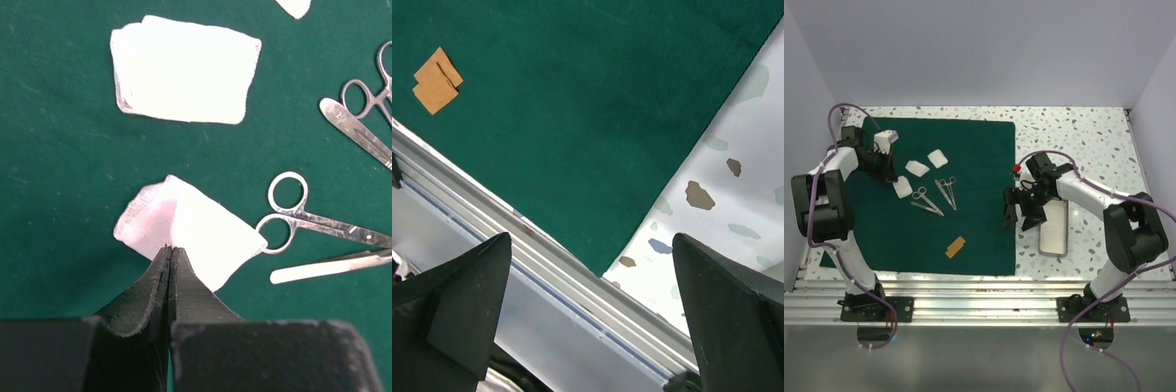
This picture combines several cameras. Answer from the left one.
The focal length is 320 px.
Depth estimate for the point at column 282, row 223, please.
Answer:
204 millimeters
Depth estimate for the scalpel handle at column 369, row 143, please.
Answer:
213 millimeters
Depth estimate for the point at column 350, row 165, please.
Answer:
213 millimeters
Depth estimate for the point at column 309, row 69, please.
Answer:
189 millimeters
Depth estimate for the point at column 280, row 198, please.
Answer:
200 millimeters
